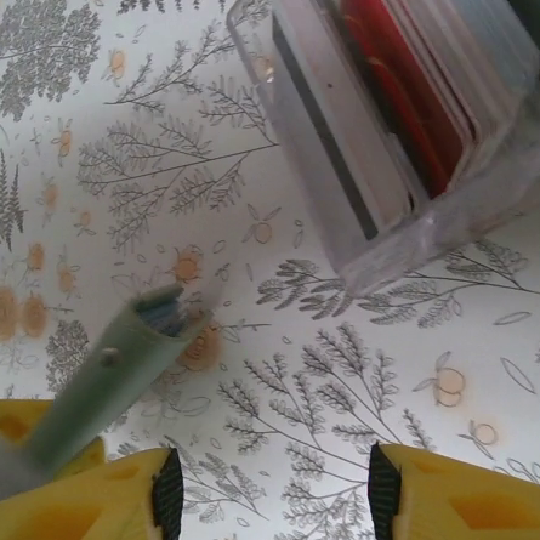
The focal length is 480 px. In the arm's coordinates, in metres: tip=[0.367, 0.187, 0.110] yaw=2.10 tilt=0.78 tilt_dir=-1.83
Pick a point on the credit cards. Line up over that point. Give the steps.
Credit cards: pixel (401, 95)
Spot straight below the gripper: (424, 401)
Gap right in the picture ≈ 0.016 m (as if seen from straight overhead; perspective puts the point's pixel left of the landing spot)
Gap up in the picture ≈ 0.086 m
Picture right, in the arm's axes = (cos(yaw), sin(yaw)) = (cos(2.10), sin(2.10)) = (-0.505, 0.863)
Picture up, in the arm's axes = (-sin(yaw), cos(yaw)) = (-0.863, -0.505)
Move = gap right * picture right + gap up * picture up = 0.016 * (-0.505, 0.863) + 0.086 * (-0.863, -0.505) = (-0.082, -0.030) m
New position = tip + move = (0.367, 0.187) + (-0.082, -0.030) = (0.285, 0.157) m
Length of the move = sqrt((-0.082)^2 + (-0.030)^2) = 0.087 m
Lined up to begin with (within 0.02 m)? 0.087 >= 0.02, so no
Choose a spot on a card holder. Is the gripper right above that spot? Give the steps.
Card holder: pixel (409, 245)
Spot straight below the gripper: (424, 401)
Gap right in the picture ≈ 0.006 m (as if seen from straight overhead; perspective puts the point's pixel left of the landing spot)
Gap up in the picture ≈ 0.052 m
Picture right, in the arm's axes = (cos(yaw), sin(yaw)) = (cos(2.10), sin(2.10)) = (-0.505, 0.863)
Picture up, in the arm's axes = (-sin(yaw), cos(yaw)) = (-0.863, -0.505)
Move = gap right * picture right + gap up * picture up = 0.006 * (-0.505, 0.863) + 0.052 * (-0.863, -0.505) = (-0.048, -0.021) m
New position = tip + move = (0.367, 0.187) + (-0.048, -0.021) = (0.319, 0.166) m
Length of the move = sqrt((-0.048)^2 + (-0.021)^2) = 0.052 m
Lined up (within 0.02 m)? 0.052 >= 0.02, so no
